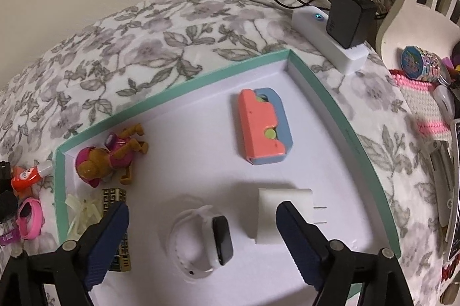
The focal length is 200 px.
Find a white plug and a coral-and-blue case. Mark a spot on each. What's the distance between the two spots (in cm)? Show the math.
White plug: pixel (268, 219), depth ≈ 12.9 cm
Coral-and-blue case: pixel (263, 127), depth ≈ 16.4 cm
Offset in the image plane ≈ 6.7 cm
Depth offset = 16.4 - 12.9 = 3.5 cm
Straight-line distance = √(offset in the image plane² + depth offset²) = √(6.7² + 3.5²) = 7.6 cm
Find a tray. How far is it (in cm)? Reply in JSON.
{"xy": [318, 86], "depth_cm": 16.5}
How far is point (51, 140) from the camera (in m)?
0.252
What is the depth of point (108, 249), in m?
0.078
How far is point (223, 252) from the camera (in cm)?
12.6
